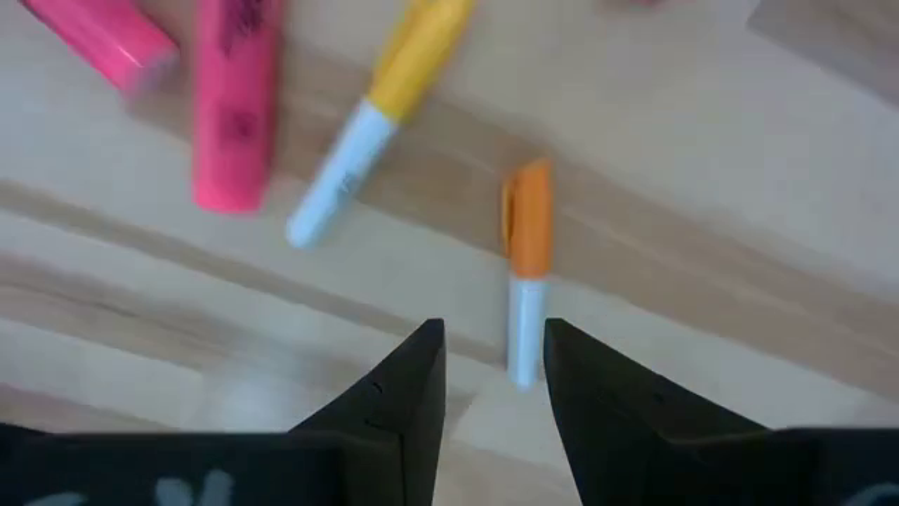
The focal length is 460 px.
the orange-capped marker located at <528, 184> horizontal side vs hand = right
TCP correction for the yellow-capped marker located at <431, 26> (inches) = left by 1, up by 3
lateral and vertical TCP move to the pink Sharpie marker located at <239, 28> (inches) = left by 2, up by 3
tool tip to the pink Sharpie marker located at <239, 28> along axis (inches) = 1
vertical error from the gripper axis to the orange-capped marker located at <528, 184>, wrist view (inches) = up by 1
